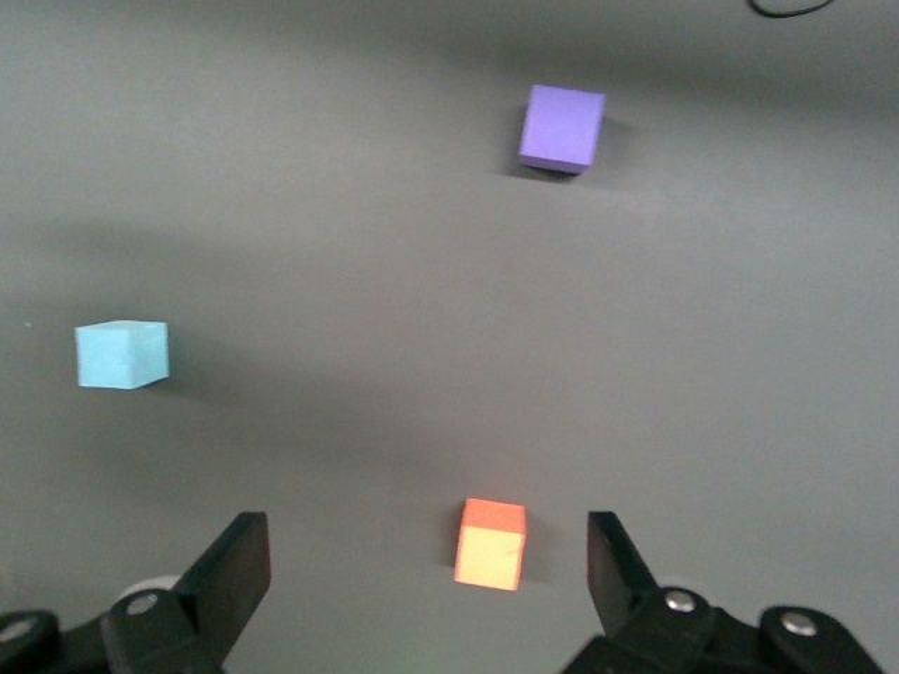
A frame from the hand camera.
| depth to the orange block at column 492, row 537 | 21.0 inches |
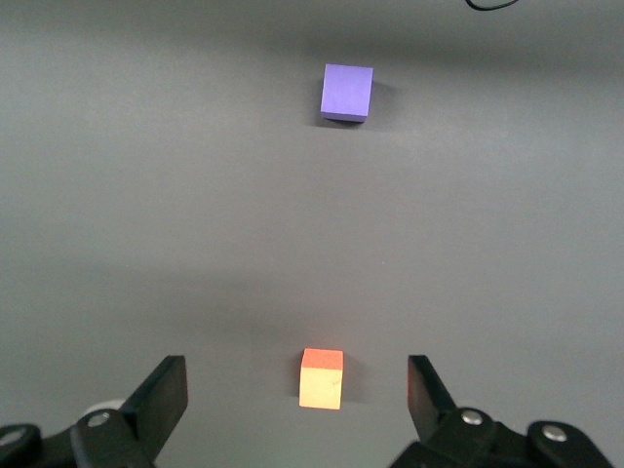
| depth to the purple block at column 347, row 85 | 18.9 inches |
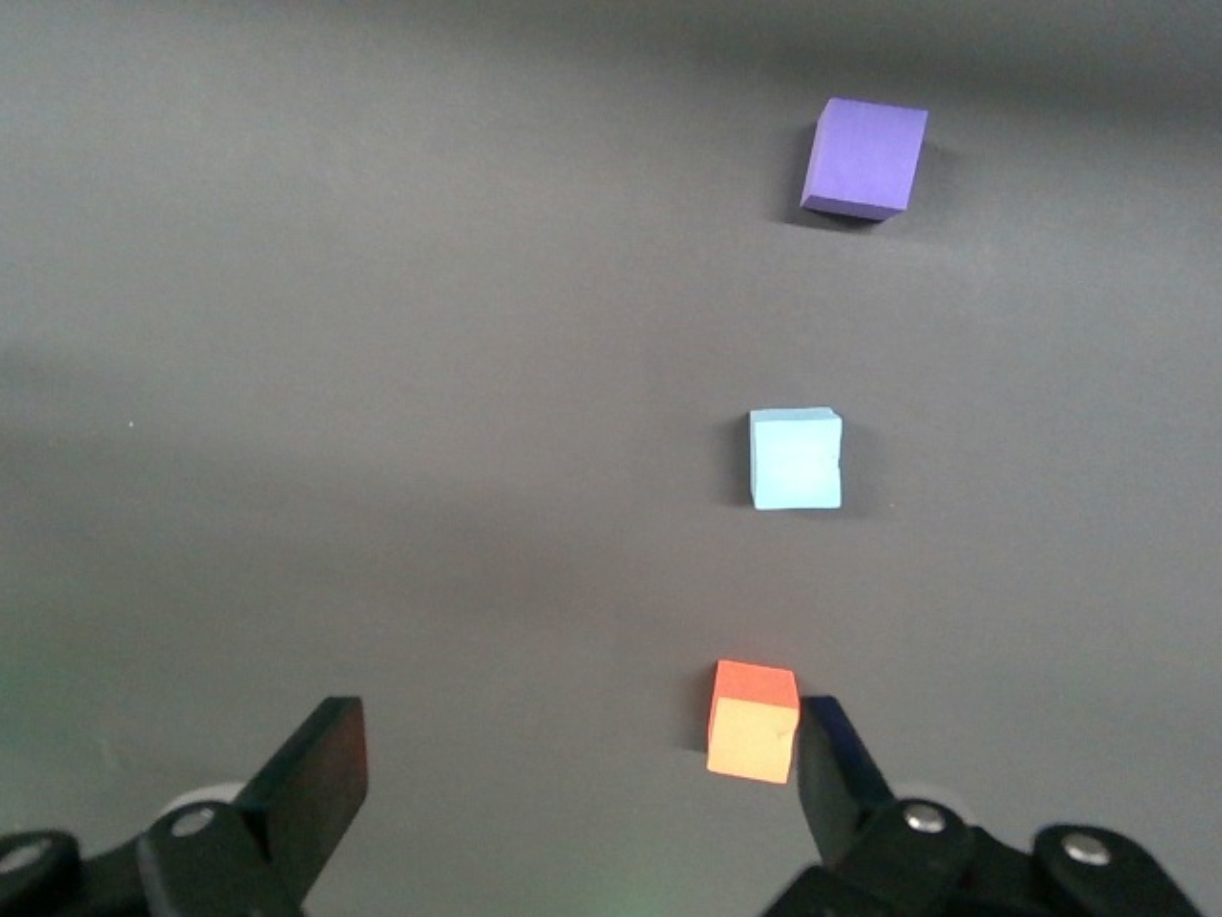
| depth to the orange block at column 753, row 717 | 21.3 inches |
